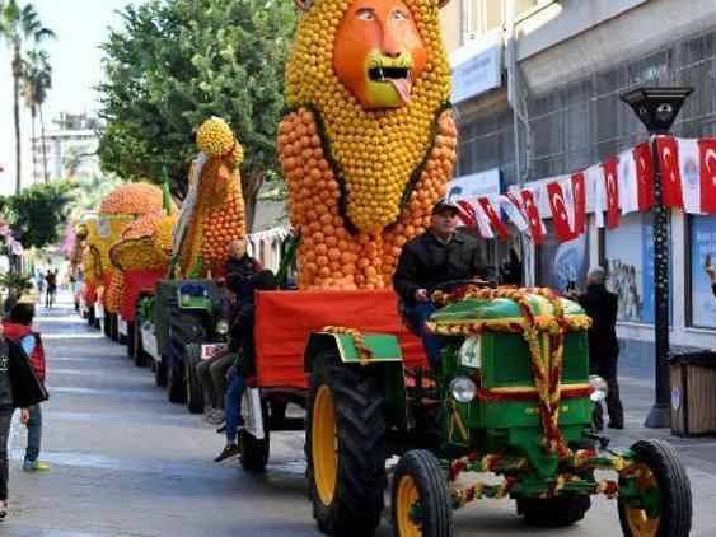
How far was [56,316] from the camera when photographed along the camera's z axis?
190 feet

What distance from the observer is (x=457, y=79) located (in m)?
39.9

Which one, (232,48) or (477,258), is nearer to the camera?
(477,258)

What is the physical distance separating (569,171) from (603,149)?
2.26 m

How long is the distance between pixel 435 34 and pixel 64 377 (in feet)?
39.6

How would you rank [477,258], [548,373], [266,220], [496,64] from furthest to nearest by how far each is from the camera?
[266,220], [496,64], [477,258], [548,373]

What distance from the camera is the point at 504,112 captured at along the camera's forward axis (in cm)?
3720

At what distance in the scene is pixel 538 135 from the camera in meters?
34.4

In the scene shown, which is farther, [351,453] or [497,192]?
[497,192]

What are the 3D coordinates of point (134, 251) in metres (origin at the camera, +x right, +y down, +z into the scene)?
(-4.21, -0.32, 29.41)

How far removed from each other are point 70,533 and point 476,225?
2205cm

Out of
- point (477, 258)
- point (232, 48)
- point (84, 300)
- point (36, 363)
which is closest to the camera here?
point (477, 258)

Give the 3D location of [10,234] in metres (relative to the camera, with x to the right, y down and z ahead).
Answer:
(-11.93, -1.16, 53.68)

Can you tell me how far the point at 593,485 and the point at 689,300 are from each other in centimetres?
1744

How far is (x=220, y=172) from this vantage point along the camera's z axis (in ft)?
74.3

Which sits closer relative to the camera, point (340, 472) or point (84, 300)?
point (340, 472)

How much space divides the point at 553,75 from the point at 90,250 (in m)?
13.2

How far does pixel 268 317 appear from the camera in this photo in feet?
37.7

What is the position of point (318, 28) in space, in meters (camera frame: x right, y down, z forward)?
(-0.37, -2.23, 14.53)

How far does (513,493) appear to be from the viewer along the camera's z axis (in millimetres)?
8713

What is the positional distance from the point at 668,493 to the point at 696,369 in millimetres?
6780

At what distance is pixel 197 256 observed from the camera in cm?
2356

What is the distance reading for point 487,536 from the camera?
9916 mm
